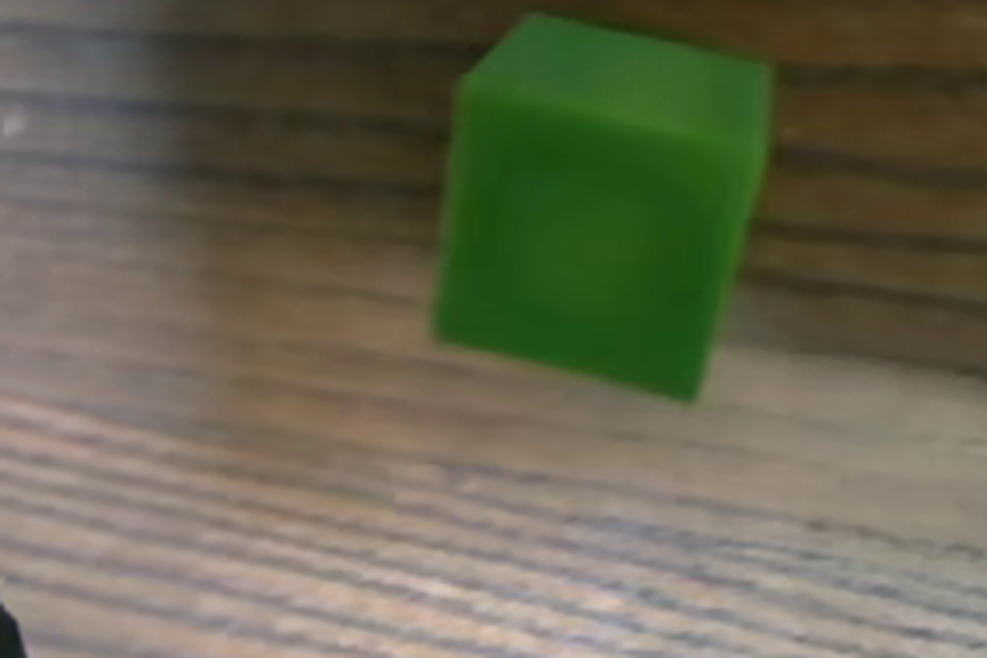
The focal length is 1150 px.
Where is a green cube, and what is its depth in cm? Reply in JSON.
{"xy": [607, 208], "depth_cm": 9.8}
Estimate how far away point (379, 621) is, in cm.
16.1
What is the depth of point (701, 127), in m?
0.10
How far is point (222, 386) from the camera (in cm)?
14.7
